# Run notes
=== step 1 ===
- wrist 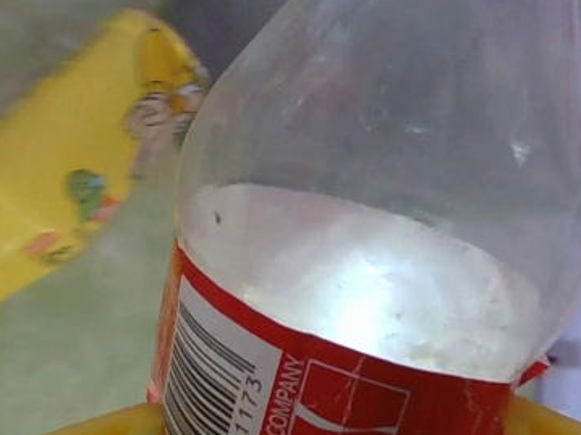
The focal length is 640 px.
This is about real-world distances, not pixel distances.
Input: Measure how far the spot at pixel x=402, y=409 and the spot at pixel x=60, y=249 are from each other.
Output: 238 millimeters
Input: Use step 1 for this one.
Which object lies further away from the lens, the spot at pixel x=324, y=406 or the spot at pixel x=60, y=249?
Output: the spot at pixel x=60, y=249
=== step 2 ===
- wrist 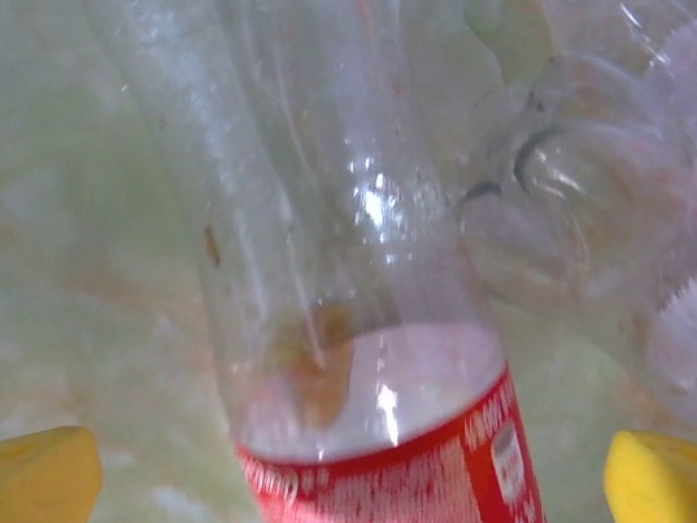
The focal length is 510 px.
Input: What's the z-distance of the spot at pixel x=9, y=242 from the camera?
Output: 115 millimeters
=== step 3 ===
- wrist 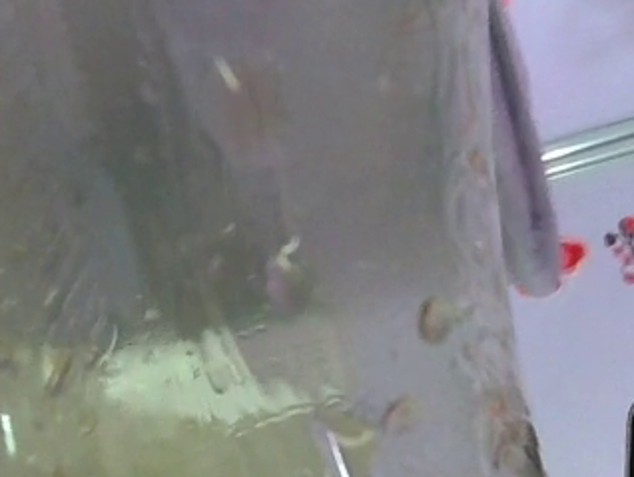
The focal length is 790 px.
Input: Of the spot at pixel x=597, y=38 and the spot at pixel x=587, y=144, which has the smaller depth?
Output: the spot at pixel x=597, y=38
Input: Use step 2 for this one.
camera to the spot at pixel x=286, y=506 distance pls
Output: 86 millimeters
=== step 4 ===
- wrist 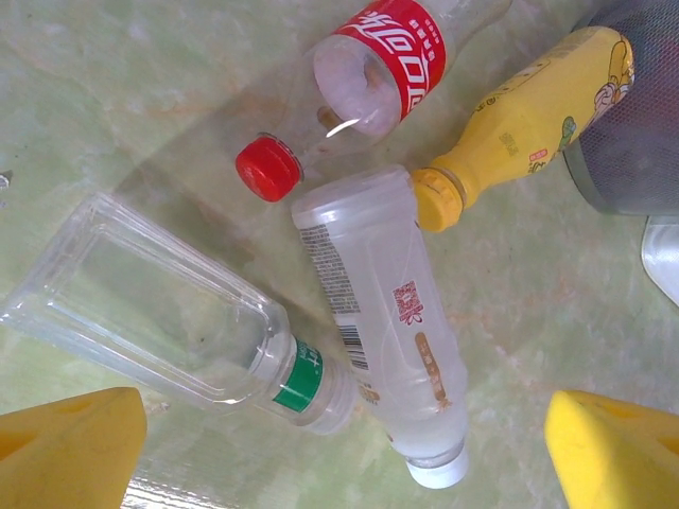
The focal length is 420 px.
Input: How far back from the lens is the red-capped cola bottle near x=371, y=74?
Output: 211 millimeters
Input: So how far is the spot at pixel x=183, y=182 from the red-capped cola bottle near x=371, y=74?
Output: 112 millimeters
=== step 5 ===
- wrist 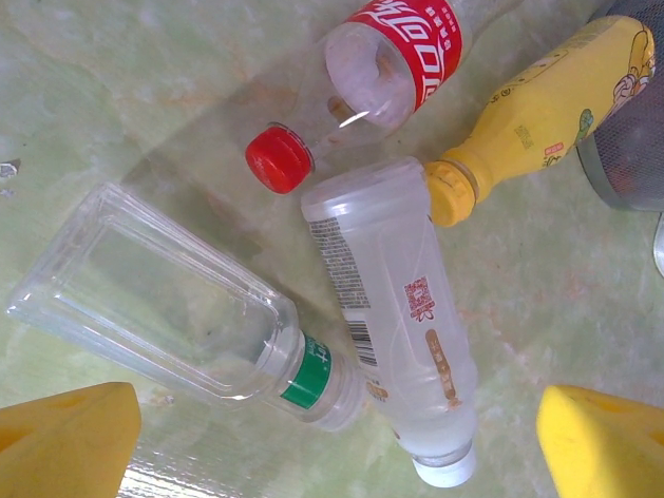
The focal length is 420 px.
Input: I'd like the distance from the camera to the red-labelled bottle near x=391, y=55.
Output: 202 millimeters
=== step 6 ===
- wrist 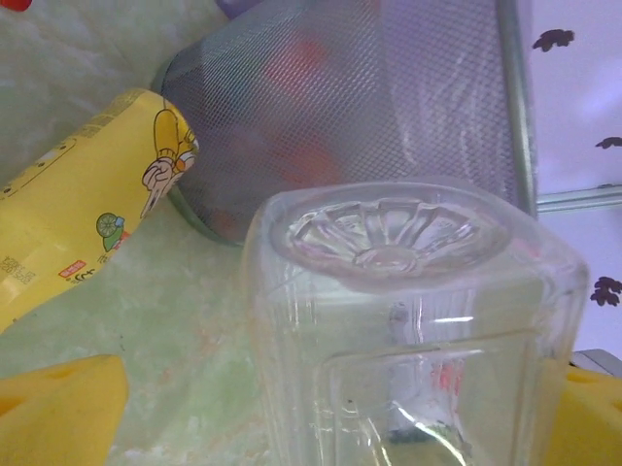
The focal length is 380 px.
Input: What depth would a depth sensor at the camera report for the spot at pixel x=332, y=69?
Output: 227 millimeters
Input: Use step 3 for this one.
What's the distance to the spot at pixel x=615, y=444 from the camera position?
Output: 768 millimeters
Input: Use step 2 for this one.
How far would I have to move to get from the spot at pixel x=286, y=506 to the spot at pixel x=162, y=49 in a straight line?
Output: 108 millimeters
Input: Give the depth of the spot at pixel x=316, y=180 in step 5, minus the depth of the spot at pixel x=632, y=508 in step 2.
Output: 164 millimeters
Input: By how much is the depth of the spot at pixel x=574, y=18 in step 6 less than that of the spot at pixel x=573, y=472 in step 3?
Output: 346 millimeters
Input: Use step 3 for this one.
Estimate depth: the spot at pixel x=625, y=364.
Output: 785 millimeters
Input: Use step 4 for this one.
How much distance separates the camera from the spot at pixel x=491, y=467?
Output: 355 millimeters
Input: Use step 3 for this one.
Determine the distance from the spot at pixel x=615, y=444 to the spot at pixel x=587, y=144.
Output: 310 millimeters
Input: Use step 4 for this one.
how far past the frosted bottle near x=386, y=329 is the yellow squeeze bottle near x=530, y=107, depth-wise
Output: 57 millimeters
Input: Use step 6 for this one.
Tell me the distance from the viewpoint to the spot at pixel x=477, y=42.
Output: 180 millimeters
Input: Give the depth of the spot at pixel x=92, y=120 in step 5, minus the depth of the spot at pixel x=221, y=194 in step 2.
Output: 58 millimeters
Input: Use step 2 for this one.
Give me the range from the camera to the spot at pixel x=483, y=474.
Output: 90 millimeters
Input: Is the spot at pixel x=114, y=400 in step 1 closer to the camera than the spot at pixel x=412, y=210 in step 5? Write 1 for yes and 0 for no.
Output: 0
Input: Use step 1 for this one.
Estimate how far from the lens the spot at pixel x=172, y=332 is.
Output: 78 millimeters
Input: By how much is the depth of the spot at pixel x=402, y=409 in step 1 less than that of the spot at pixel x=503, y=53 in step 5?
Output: 265 millimeters
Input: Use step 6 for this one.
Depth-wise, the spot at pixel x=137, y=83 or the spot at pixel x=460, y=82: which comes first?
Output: the spot at pixel x=460, y=82
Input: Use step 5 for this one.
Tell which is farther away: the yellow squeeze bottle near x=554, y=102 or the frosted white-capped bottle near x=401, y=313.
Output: the yellow squeeze bottle
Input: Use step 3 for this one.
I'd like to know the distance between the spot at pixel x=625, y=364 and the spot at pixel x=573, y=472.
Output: 118 millimeters
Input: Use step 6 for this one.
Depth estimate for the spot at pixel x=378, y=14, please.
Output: 208 millimeters
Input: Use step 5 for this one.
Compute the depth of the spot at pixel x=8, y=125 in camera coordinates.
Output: 175 millimeters
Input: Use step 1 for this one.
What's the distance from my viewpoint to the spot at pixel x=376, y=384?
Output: 66 millimeters
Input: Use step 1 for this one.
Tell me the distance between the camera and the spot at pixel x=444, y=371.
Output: 67 millimeters
